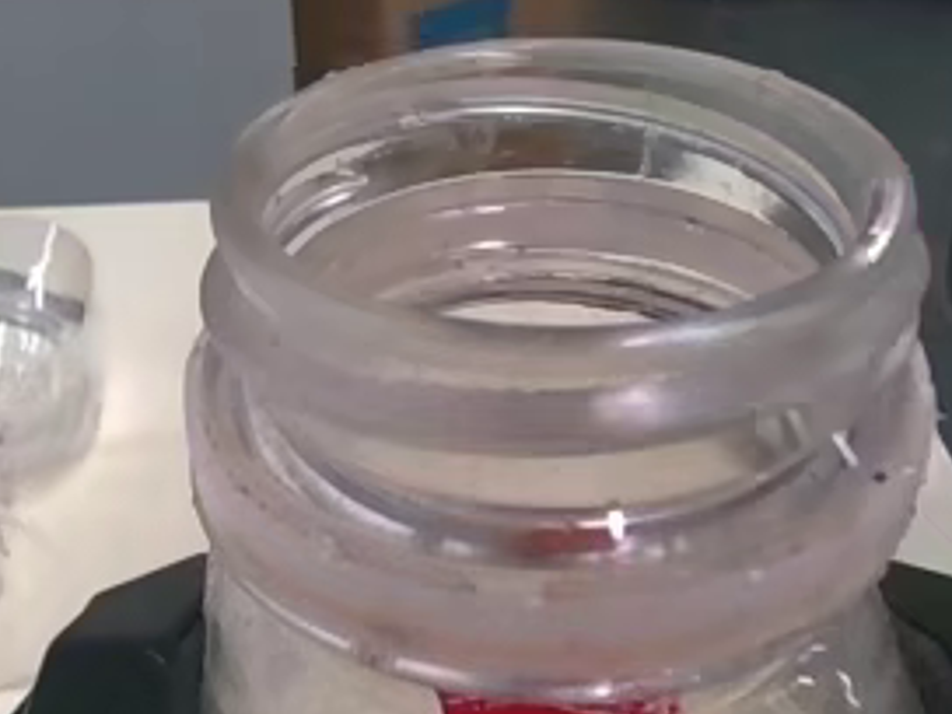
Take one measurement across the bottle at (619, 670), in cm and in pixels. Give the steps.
Real span ≈ 3.9 cm
Edge pixels: (208, 670), (901, 670)
Apparent span = 901 - 208 = 693 px
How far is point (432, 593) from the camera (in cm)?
6.6
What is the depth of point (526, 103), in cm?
8.2
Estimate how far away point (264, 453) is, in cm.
6.8
